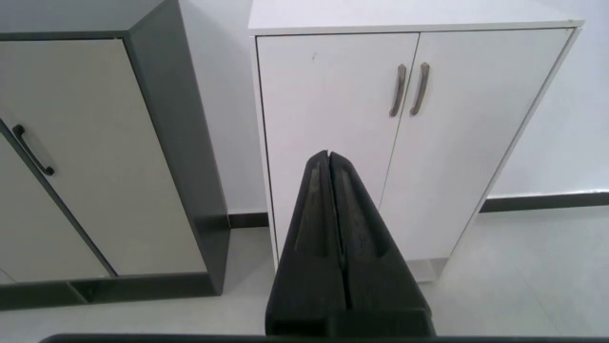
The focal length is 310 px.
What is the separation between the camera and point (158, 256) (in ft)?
2.452

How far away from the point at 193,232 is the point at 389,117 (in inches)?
19.32

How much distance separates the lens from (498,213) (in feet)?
3.577

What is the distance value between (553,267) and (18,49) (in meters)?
1.380

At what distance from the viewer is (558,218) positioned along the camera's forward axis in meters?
1.085

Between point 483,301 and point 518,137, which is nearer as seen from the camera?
point 518,137

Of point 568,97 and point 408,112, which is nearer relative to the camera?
point 408,112

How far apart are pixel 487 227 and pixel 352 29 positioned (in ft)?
3.010

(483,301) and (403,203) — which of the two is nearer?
(403,203)

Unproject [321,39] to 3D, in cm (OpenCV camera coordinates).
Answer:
(2.5, -19.7, 44.5)

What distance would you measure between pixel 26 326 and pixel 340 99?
1017 mm

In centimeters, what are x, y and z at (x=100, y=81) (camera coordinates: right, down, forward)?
(-30.4, -14.2, 46.0)

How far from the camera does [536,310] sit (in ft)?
2.913

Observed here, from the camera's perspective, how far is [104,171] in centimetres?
56.8

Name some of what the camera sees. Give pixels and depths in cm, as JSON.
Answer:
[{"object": "white cabinet", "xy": [381, 143], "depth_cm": 57.8}]

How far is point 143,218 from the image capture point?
65.8 cm

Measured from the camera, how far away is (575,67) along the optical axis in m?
0.793

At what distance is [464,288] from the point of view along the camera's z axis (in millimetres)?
922
